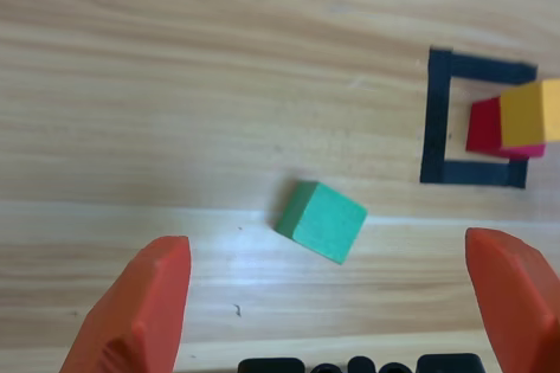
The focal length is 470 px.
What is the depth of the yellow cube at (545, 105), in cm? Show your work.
Physical size: about 3.8 cm
Edges: (543, 81), (550, 141)
Size in the image = sqrt((550 - 543)^2 + (141 - 81)^2) = 60 px
Distance from the camera = focal length * physical size / size in the image = 470 * 3.8 / 60 = 29.8 cm
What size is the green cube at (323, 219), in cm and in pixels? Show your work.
Physical size: about 5.1 cm
Edges: (289, 202), (355, 236)
Size in the image = sqrt((355 - 289)^2 + (236 - 202)^2) = 74 px
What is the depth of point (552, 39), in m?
0.383
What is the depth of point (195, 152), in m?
0.307
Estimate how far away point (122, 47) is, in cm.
28.8
